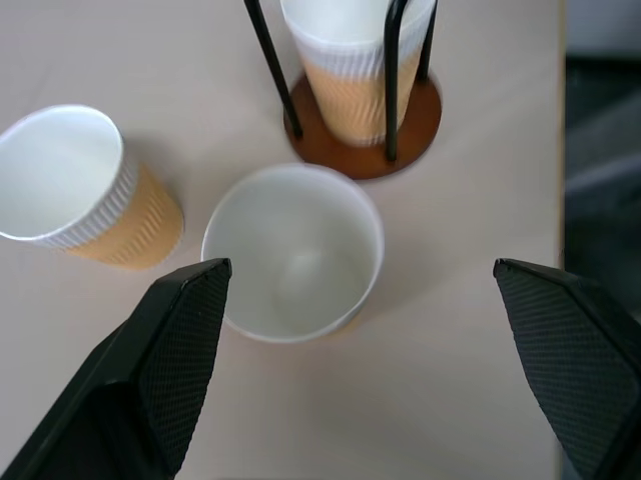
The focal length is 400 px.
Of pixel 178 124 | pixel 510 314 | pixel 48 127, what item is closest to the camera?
pixel 510 314

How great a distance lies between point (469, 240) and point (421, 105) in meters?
0.10

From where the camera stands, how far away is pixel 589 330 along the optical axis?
0.07 metres

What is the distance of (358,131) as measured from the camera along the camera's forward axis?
0.24 meters

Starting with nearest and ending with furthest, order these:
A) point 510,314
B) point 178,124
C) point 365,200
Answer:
1. point 510,314
2. point 365,200
3. point 178,124

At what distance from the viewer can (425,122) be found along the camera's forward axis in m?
0.25

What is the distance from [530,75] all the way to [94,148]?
275 millimetres

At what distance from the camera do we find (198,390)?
80 mm

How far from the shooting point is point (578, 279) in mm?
79

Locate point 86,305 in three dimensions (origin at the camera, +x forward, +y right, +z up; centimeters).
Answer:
(25.8, -15.4, -4.2)

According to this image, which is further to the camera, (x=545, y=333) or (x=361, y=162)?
(x=361, y=162)

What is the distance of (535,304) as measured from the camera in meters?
0.09

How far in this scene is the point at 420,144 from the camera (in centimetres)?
25.0

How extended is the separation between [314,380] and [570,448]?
15.9 cm

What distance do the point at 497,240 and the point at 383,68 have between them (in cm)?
11.8

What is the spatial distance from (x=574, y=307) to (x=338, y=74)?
15.9 cm

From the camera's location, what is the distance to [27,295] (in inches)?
10.54

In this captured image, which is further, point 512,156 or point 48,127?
point 512,156

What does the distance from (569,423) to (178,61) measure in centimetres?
34.1

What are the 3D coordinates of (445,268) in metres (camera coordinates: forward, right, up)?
(0.229, 0.072, -0.016)

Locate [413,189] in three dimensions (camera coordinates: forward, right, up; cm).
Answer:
(24.8, 5.8, 3.3)

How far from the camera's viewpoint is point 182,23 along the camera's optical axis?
0.33m
